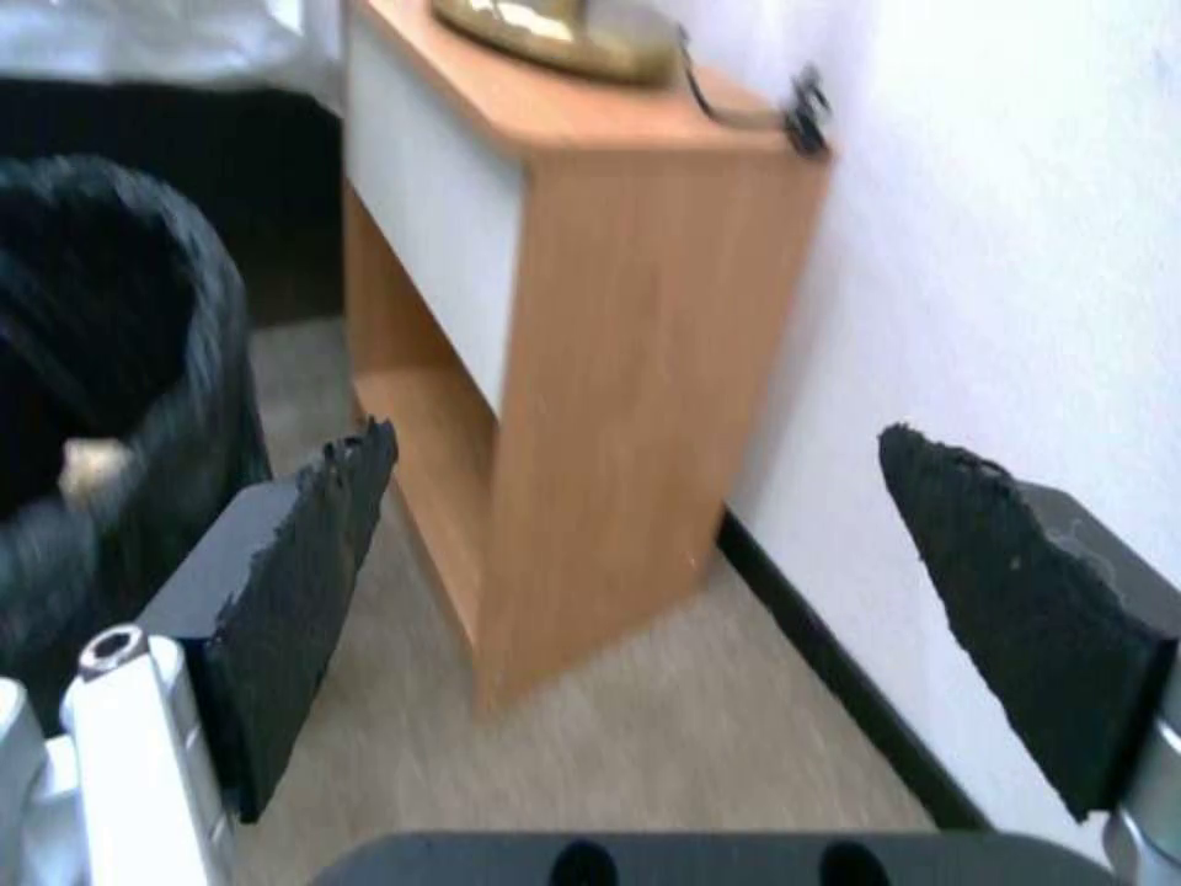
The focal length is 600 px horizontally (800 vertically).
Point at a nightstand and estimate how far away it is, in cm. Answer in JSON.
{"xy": [641, 371], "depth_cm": 53.0}
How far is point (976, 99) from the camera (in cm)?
48.4
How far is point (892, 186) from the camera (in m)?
0.550
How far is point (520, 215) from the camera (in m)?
0.395
